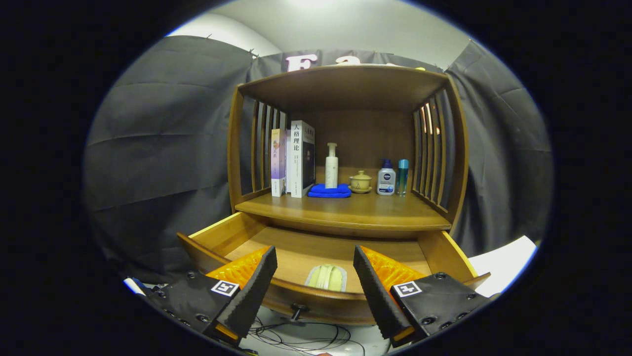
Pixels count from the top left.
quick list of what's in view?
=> books, bottles, blue cloth, lidded pot, open drawer, gripper jaws
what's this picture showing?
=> A fisheye view of a two-jawed gripper in front of a wooden shelf unit with an open drawer, with books, bottles and a lidded pot on the shelf.
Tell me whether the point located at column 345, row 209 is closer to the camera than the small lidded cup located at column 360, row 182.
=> Yep.
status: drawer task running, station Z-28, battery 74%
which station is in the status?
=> The station is Z-28.
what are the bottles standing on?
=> They're on the shelf of a brown wooden cabinet.
